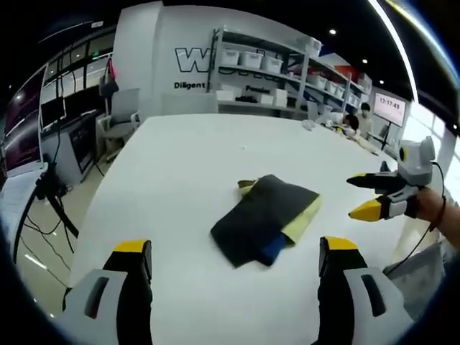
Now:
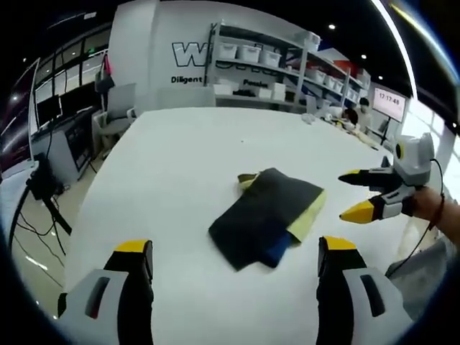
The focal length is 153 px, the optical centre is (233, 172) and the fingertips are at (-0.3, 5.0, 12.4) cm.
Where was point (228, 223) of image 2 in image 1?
[228, 225]
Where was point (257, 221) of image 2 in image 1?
[254, 223]
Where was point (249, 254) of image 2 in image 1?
[247, 254]
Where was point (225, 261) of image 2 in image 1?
[226, 260]
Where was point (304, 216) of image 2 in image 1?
[299, 219]
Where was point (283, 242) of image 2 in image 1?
[278, 243]
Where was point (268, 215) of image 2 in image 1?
[264, 218]
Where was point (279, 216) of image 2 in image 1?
[274, 219]
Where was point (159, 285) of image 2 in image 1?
[160, 285]
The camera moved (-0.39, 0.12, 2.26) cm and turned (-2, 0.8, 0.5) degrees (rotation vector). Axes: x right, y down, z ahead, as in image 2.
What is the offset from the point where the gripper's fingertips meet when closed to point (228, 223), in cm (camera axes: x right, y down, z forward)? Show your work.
Match in image 1: (228, 225)
Lens distortion: small
Corrected for the turn = (228, 225) rotated by (2, -0.8, -0.5) degrees = (226, 219)
Parallax in y = 219 − 223 = -4 px, too small to triangulate
Depth by eye ≈ 23.2 cm
Right of the camera ≈ -0.8 cm
Down from the camera ≈ 8.0 cm
Offset = (right, down, depth) − fingertips = (-0.8, 8.0, 23.2) − (-0.3, 5.0, 12.4) = (-0.5, 3.0, 10.8) cm
Would the fingertips close on that exact spot? no
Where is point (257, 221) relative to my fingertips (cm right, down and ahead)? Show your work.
Match in image 1: (254, 223)
Lens distortion: small
Corrected for the turn = (254, 223) rotated by (2, -0.8, -0.5) degrees = (252, 217)
Parallax in x = 252 − 257 = -5 px, too small to triangulate
Depth by eye ≈ 22.5 cm
Right of the camera ≈ 3.8 cm
Down from the camera ≈ 7.5 cm
Offset = (right, down, depth) − fingertips = (3.8, 7.5, 22.5) − (-0.3, 5.0, 12.4) = (4.1, 2.5, 10.1) cm
Would the fingertips close on that exact spot? no
